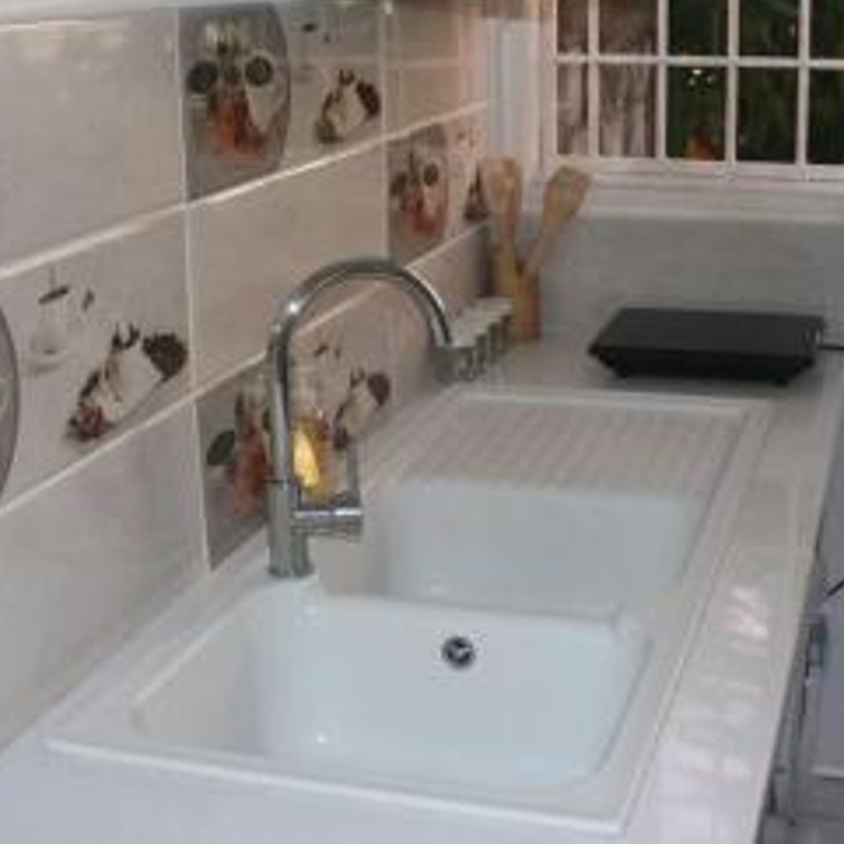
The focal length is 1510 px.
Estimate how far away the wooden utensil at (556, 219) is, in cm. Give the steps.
Endpoints: (576, 166), (530, 275)
Actual size ≈ 19.1 cm
Apparent size = sqrt((576 - 530)^2 + (275 - 166)^2) = 118 px
Depth = focal length * actual size / apparent size = 1510 * 19.1 / 118 = 244.4 cm
